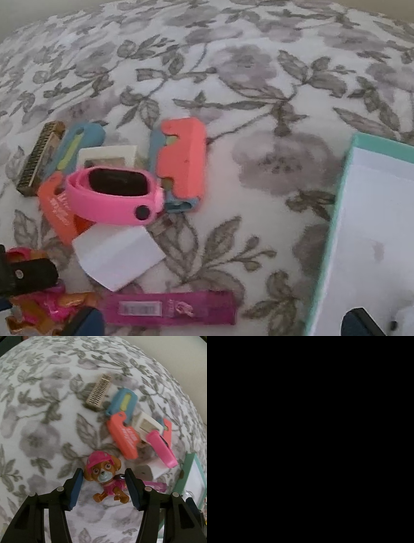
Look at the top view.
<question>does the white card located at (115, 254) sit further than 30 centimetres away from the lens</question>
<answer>No.</answer>
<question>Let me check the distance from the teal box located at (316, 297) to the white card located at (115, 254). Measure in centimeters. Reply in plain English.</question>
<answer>In the real scene, the teal box located at (316, 297) and the white card located at (115, 254) are separated by 10.5 centimetres, point to point.</answer>
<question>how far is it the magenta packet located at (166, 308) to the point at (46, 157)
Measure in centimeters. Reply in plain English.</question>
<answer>The estimated distance from the point at (46, 157) to the magenta packet located at (166, 308) is 19.0 centimetres.</answer>
